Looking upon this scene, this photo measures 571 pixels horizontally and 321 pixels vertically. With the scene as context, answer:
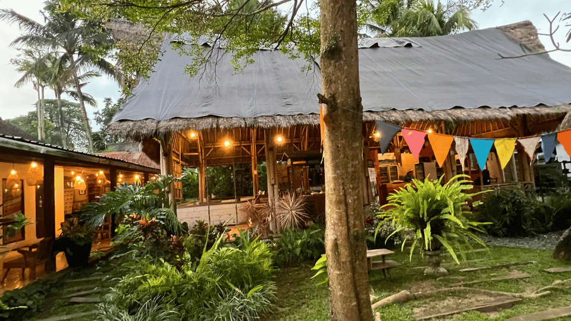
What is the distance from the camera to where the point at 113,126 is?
5695mm

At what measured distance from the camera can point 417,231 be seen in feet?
14.0

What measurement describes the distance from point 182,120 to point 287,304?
3.73 meters

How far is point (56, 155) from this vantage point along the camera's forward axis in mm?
5527

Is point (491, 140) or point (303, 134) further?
point (303, 134)

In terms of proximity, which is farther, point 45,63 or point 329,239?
point 45,63

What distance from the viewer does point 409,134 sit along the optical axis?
16.0 feet

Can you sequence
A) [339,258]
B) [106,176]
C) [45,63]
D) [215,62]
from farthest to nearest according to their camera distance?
1. [45,63]
2. [106,176]
3. [215,62]
4. [339,258]

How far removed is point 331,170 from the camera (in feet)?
8.76

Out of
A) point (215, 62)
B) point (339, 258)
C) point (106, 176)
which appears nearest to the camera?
point (339, 258)

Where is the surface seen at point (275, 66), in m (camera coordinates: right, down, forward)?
(-0.27, -2.46, 8.37)

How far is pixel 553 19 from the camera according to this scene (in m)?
2.46

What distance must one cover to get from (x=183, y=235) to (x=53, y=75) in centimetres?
2047

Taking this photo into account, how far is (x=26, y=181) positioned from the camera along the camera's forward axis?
759 cm

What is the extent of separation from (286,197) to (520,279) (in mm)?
3961

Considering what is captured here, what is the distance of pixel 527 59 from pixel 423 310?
931 centimetres

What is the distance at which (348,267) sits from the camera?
2559mm

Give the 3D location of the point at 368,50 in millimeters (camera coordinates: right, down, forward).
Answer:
(2490, -3311, 9617)

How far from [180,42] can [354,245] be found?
13.6 feet

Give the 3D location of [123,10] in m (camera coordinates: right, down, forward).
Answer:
(-2.04, -1.89, 4.03)

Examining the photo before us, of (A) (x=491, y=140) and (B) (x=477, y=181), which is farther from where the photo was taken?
(B) (x=477, y=181)

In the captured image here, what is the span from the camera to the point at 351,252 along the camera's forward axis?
257 cm

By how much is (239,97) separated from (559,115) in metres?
6.94
